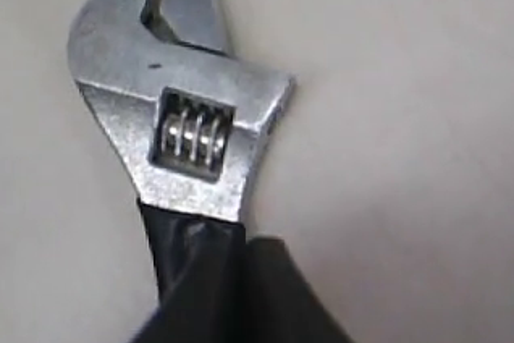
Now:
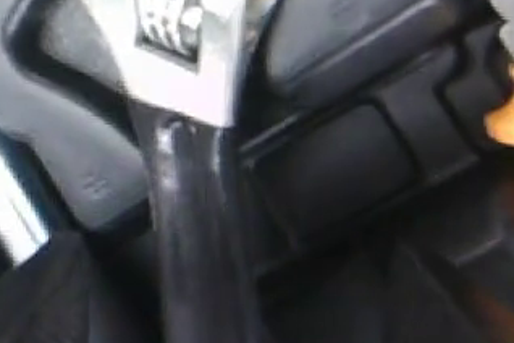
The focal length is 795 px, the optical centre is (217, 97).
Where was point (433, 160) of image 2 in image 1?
out of view
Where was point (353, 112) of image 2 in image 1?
out of view
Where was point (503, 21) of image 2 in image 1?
out of view
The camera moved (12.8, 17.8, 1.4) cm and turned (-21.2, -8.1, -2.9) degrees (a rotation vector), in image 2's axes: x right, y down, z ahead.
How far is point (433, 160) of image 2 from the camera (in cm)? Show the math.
Same point in image 1: out of view, so can't triangulate
Estimated depth ~ 14.5 cm
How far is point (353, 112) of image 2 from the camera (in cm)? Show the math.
Same point in image 1: out of view, so can't triangulate
Estimated depth ~ 14.8 cm
